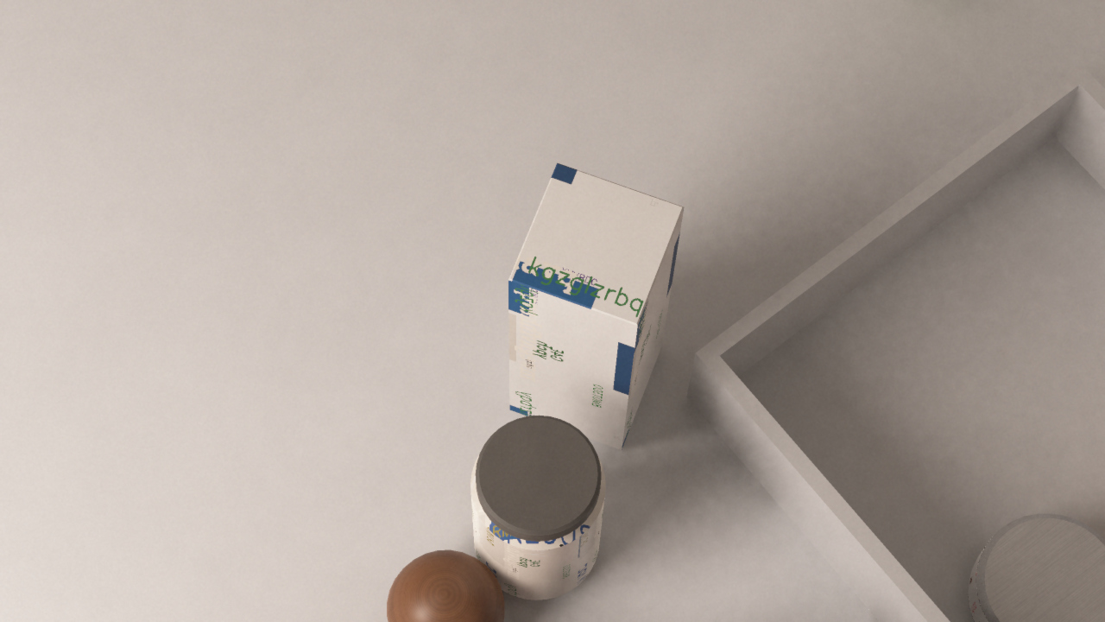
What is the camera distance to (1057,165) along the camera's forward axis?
147.9cm

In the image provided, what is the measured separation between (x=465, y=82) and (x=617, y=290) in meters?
0.32

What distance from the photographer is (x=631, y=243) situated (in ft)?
4.05

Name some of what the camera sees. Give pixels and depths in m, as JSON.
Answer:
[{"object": "jar", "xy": [538, 506], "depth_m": 1.261}]

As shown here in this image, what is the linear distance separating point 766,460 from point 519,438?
168 millimetres

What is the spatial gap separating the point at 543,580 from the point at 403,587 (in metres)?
0.08

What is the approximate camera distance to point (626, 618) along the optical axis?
1372 millimetres

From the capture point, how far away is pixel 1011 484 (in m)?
1.40

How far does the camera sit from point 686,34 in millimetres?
1513

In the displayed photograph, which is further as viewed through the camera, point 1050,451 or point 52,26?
point 52,26

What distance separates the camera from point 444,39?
1.51 meters

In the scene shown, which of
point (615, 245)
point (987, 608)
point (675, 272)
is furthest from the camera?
point (675, 272)

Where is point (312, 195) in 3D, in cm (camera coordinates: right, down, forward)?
(-14.8, -7.1, 146.8)

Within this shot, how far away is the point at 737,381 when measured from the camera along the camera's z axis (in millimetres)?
1347

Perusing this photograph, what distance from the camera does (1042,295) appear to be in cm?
144.7

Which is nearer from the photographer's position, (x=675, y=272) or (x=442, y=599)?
(x=442, y=599)

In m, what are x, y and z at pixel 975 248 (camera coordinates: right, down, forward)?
(0.259, -0.038, 1.458)

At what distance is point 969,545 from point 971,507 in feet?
0.08
